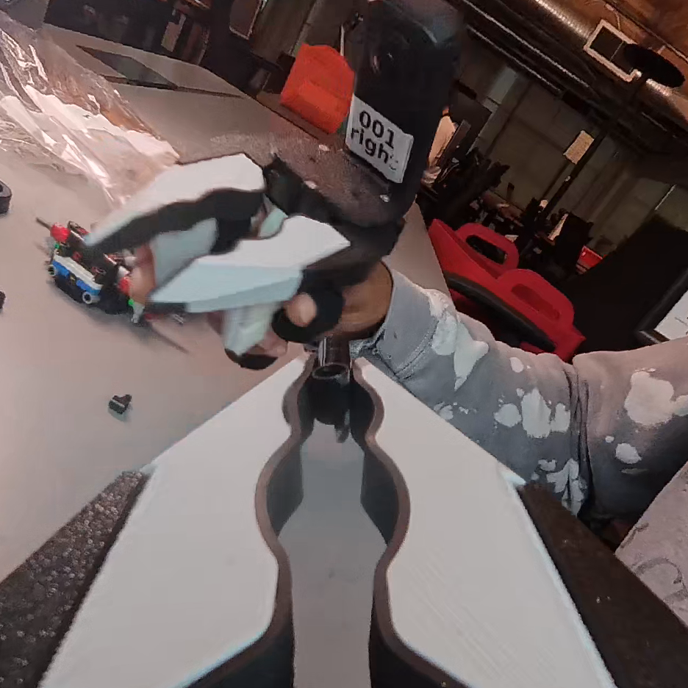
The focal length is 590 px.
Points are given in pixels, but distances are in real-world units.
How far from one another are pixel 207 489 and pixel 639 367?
422mm

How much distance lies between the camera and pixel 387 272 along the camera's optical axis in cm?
35.8

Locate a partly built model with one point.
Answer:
(86,270)

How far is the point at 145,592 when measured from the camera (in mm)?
72

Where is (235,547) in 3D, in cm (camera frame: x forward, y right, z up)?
(7.9, -1.5, -2.9)

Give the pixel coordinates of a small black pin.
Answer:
(330, 375)

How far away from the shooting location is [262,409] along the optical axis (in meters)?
0.112

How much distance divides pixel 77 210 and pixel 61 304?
177mm

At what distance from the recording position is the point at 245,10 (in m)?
4.983

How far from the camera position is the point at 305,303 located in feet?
0.901

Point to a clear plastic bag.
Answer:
(26, 100)

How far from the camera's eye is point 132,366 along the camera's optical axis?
37.0 cm

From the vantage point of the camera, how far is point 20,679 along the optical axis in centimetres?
6.0

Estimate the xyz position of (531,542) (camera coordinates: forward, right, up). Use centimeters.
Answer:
(8.1, 2.6, -2.9)

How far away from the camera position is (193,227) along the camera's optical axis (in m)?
0.262
